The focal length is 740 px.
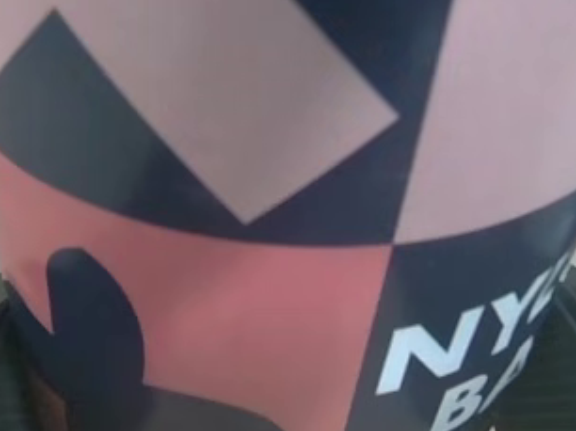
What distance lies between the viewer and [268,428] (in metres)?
0.06

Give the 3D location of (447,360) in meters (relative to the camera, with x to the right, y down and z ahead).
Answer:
(0.013, 0.012, 0.061)

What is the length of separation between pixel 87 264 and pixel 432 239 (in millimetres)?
26

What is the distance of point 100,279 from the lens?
0.06m

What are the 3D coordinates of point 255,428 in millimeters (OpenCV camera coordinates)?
(-3, 18, 60)

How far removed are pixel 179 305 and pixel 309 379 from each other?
12 mm

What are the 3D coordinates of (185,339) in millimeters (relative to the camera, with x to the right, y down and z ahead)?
(-8, 10, 57)

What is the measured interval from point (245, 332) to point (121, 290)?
0.01 m

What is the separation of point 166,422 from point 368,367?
1.8cm

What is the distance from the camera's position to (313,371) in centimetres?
5.8

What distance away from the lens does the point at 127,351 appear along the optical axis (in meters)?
0.06

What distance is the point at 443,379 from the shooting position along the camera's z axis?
6.2 cm

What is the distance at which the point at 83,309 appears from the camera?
0.06 m

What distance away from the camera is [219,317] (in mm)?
56

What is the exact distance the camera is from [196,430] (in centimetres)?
6.1

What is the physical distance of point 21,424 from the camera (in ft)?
0.23
